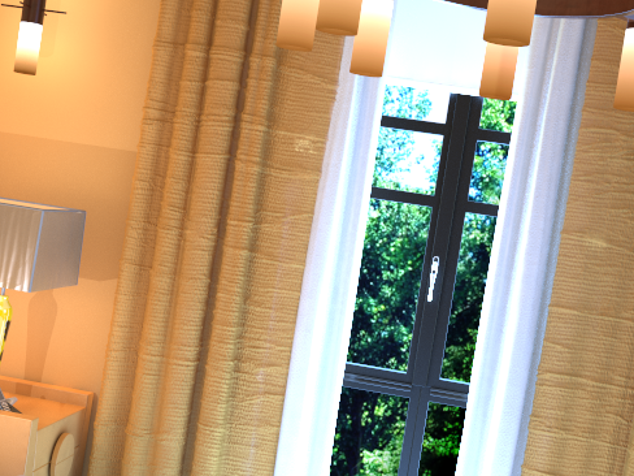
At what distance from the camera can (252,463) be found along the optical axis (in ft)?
14.8

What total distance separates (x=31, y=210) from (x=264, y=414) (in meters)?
1.21

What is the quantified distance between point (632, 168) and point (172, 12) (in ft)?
6.05

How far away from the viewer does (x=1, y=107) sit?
4772mm

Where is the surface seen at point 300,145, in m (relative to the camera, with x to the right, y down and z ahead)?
(-0.06, -0.36, 4.45)

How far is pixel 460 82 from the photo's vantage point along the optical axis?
4.74m

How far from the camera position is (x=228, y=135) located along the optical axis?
14.6 feet

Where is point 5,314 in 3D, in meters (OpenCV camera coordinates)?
(-1.17, 0.28, 4.28)

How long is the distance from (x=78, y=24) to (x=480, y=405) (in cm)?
223

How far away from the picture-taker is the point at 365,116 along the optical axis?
14.7ft

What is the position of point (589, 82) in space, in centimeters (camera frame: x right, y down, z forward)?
(101, -58, 431)

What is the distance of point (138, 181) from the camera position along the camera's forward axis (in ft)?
14.7

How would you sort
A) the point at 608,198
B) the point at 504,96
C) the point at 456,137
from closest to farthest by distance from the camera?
the point at 504,96, the point at 608,198, the point at 456,137

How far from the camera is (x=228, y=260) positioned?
4.44 meters

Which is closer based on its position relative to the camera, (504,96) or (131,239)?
(504,96)

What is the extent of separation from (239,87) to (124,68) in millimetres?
555

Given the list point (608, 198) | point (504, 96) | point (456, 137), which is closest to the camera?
point (504, 96)

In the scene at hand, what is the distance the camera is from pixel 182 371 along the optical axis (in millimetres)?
4452

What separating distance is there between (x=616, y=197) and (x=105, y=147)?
2.03 metres

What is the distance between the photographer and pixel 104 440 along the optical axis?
4534 mm

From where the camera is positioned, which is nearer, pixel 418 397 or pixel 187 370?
pixel 187 370

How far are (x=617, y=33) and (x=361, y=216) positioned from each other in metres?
1.17
